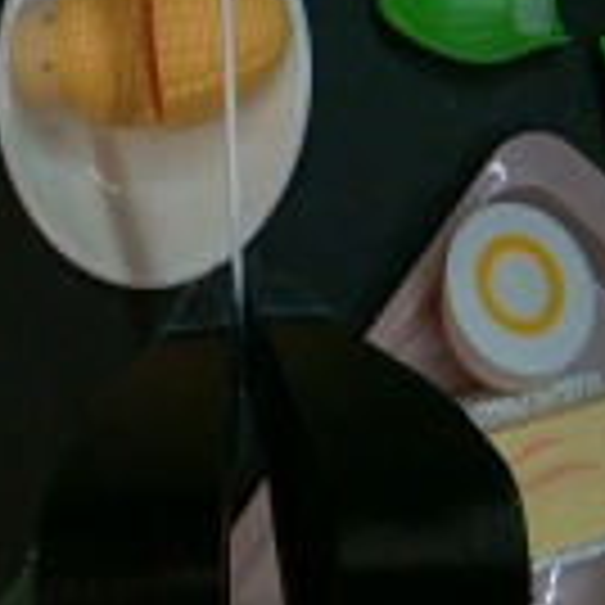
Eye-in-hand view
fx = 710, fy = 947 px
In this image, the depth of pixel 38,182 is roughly 19.4 cm.
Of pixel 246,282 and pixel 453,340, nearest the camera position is pixel 246,282.
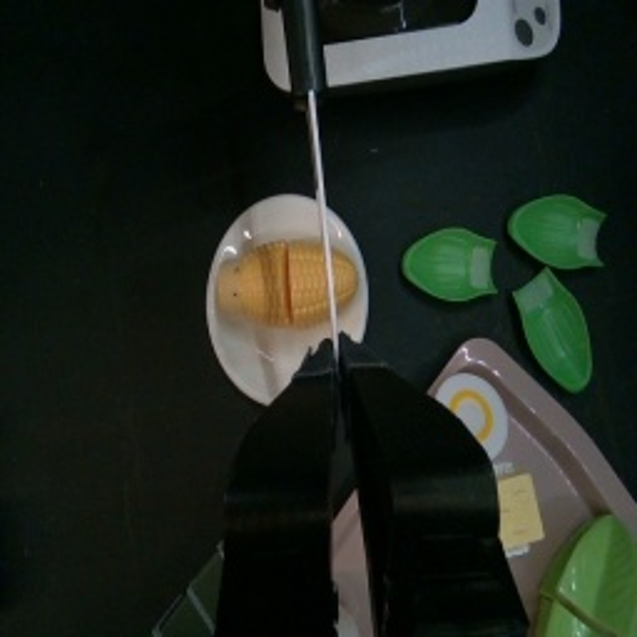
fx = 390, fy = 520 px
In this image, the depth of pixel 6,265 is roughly 25.6 cm.
